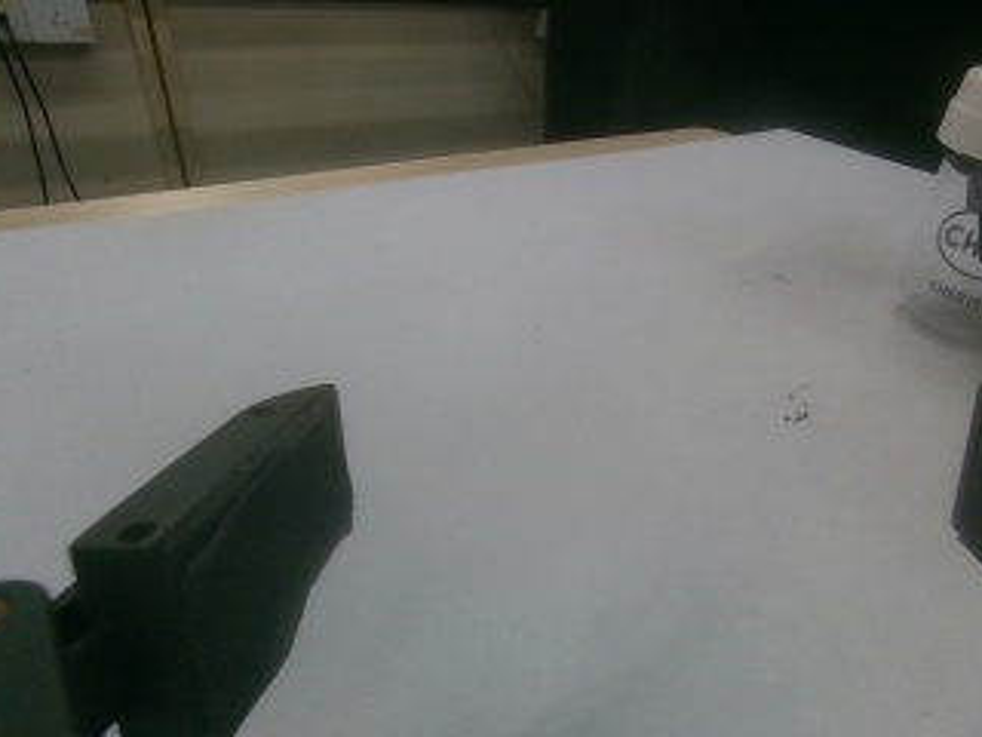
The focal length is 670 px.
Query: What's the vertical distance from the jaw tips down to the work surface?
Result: 0.079 meters
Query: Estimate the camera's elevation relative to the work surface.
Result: 0.146 meters
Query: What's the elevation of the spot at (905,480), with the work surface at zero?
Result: 0.000 meters
